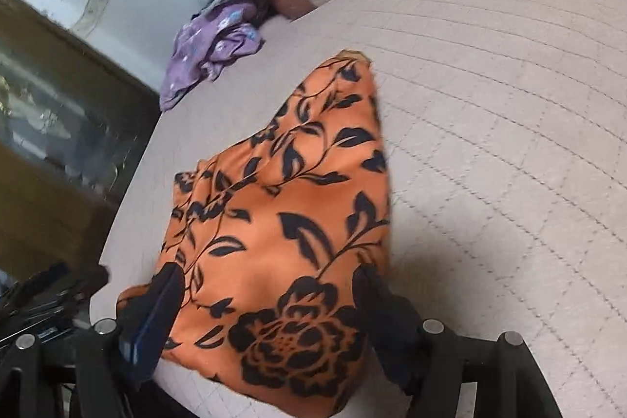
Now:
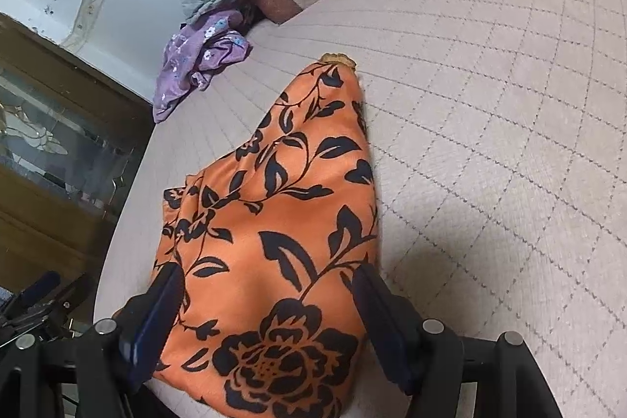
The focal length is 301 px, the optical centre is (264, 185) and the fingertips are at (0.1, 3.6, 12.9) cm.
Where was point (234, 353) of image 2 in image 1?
[250, 330]
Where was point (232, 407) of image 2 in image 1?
[248, 383]
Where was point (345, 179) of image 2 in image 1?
[361, 167]
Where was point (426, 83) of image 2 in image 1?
[438, 83]
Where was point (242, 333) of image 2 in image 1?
[259, 310]
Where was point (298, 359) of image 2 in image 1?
[317, 334]
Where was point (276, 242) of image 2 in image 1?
[295, 223]
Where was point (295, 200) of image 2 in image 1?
[313, 185]
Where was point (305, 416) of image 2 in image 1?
[321, 392]
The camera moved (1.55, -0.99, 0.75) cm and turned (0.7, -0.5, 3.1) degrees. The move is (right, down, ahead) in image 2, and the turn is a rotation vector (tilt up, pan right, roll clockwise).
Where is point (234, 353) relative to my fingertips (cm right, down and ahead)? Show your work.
Match in image 1: (250, 330)
Lens distortion: too large to triangulate
Estimated depth ≈ 15.0 cm
Right of the camera ≈ -1.7 cm
Down from the camera ≈ 9.5 cm
From the fingertips = (right, down, depth) - fingertips = (-1.7, 9.5, 15.0) - (0.1, 3.6, 12.9) = (-1.8, 5.9, 2.1) cm
Between the fingers? no
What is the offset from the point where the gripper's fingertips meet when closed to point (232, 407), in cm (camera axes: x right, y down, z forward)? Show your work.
Match in image 1: (248, 383)
Lens distortion: too large to triangulate
Estimated depth ≈ 12.8 cm
Right of the camera ≈ -1.7 cm
Down from the camera ≈ 11.9 cm
From the fingertips = (right, down, depth) - fingertips = (-1.7, 11.9, 12.8) - (0.1, 3.6, 12.9) = (-1.8, 8.3, -0.1) cm
Between the fingers? no
